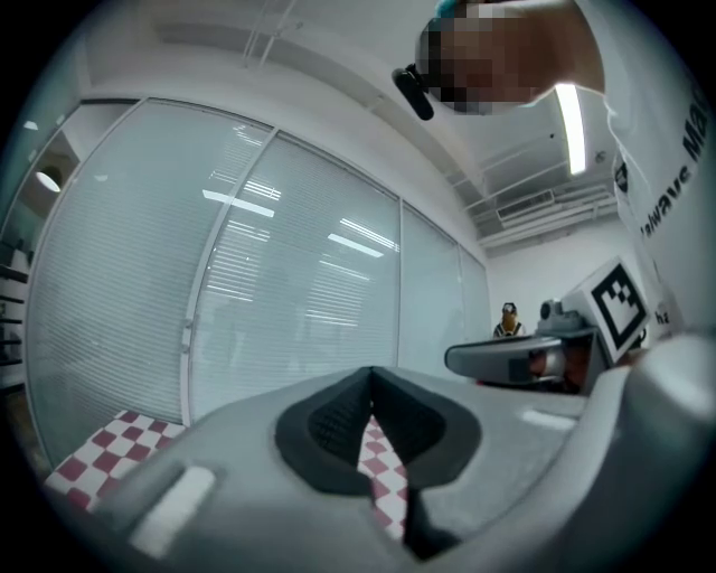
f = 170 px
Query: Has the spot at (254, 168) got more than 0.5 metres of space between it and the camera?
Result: Yes
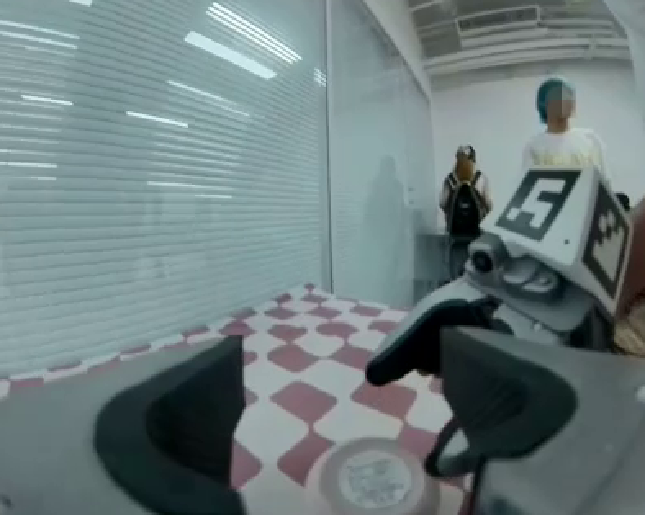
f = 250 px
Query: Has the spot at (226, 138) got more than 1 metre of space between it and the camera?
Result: No
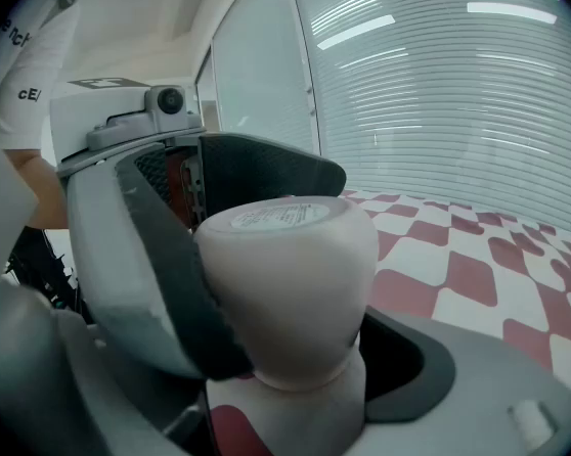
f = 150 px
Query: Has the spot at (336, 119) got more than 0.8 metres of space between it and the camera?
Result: No
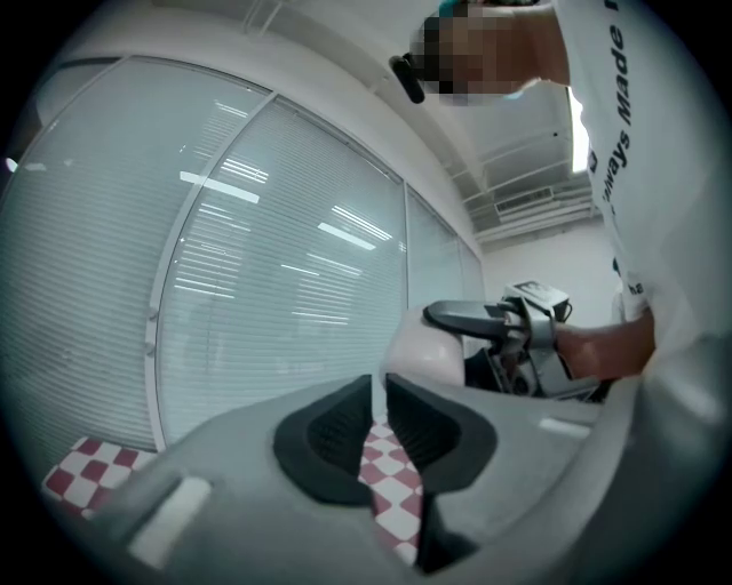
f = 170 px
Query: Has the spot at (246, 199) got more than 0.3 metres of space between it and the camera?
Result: Yes
